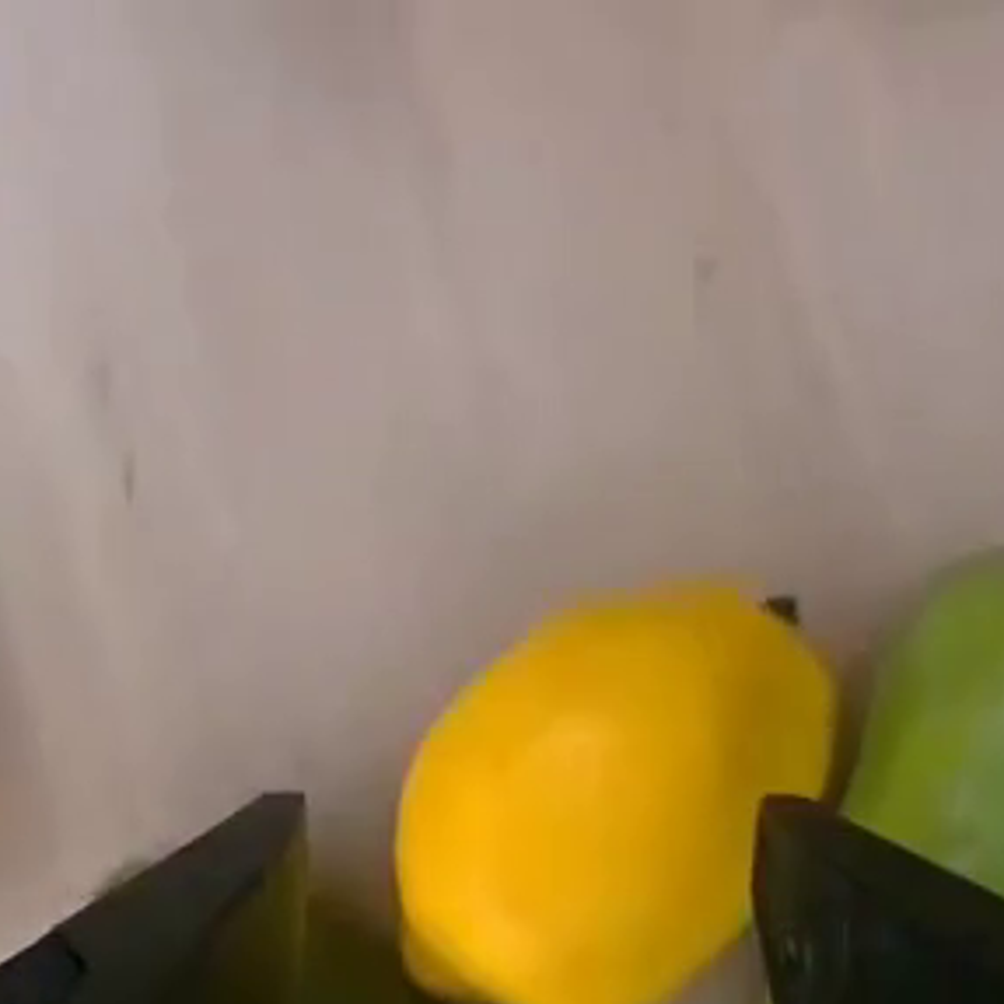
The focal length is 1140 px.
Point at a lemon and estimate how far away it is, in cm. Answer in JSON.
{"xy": [596, 767], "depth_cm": 13.7}
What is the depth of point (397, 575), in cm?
18.6
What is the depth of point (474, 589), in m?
0.185
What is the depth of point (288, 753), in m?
0.188
